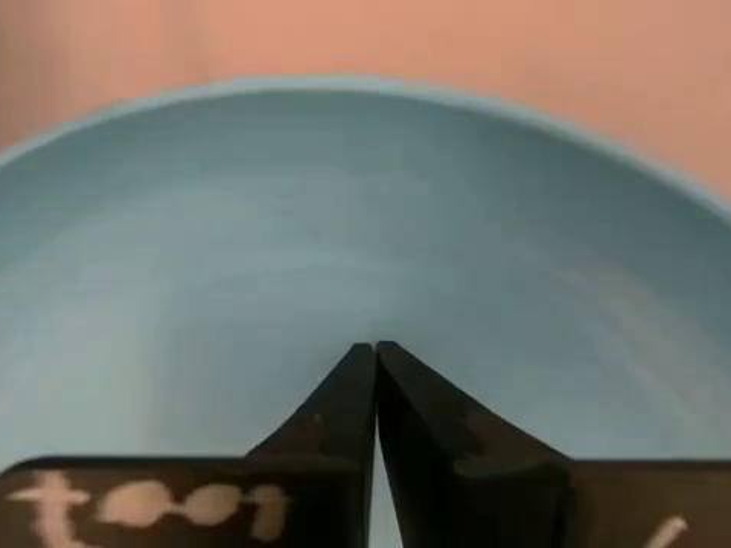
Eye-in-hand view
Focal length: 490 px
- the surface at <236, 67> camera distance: 4.6 inches
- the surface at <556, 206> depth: 4.5 inches
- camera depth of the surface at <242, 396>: 4.8 inches
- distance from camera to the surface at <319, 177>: 4.6 inches
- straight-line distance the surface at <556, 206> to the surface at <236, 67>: 3.2 inches
